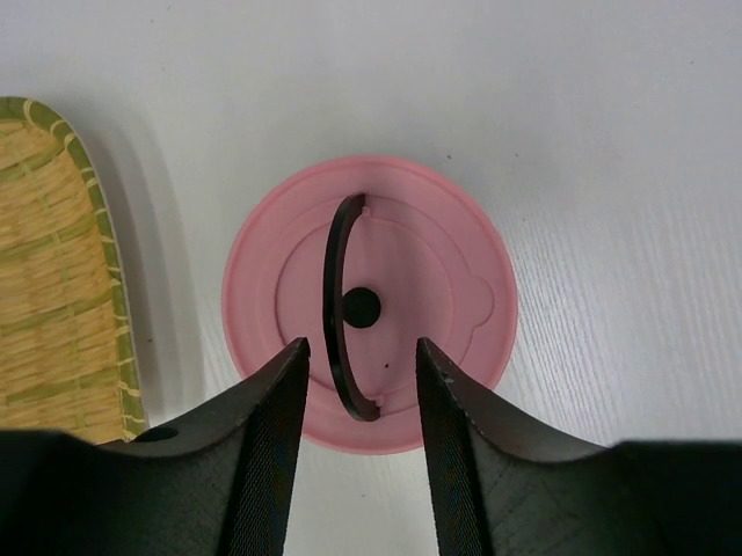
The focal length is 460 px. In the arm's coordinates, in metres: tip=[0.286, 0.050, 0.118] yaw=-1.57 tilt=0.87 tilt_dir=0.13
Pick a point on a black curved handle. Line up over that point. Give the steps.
Black curved handle: at (359, 405)
Where the gripper would land: (377, 328)
Gap right in the picture ≈ -0.003 m
Gap up in the picture ≈ -0.026 m
Picture right, in the arm's axes = (cos(yaw), sin(yaw)) = (cos(-1.57), sin(-1.57)) = (0.001, -1.000)
Picture up, in the arm's axes = (-sin(yaw), cos(yaw)) = (1.000, 0.001)
Move = gap right × picture right + gap up × picture up = -0.003 × (0.001, -1.000) + (-0.026) × (1.000, 0.001) = (-0.026, 0.003) m
Target = tip + move = (0.286, 0.050) + (-0.026, 0.003) = (0.260, 0.053) m
Distance to move = √((-0.026)² + 0.003²) = 0.026 m
Lined up to begin with (within 0.02 m)? 0.026 ≥ 0.02, so no
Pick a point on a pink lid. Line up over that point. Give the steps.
Pink lid: at (426, 248)
Where the gripper would land: (377, 328)
Gap right in the picture ≈ 0.020 m
Gap up in the picture ≈ 0.033 m
Picture right, in the arm's axes = (cos(yaw), sin(yaw)) = (cos(-1.57), sin(-1.57)) = (0.001, -1.000)
Picture up, in the arm's axes = (-sin(yaw), cos(yaw)) = (1.000, 0.001)
Move = gap right × picture right + gap up × picture up = 0.020 × (0.001, -1.000) + 0.033 × (1.000, 0.001) = (0.033, -0.020) m
Target = tip + move = (0.286, 0.050) + (0.033, -0.020) = (0.319, 0.030) m
Distance to move = √(0.033² + (-0.020)²) = 0.039 m
Lined up to begin with (within 0.02 m)? 0.039 ≥ 0.02, so no
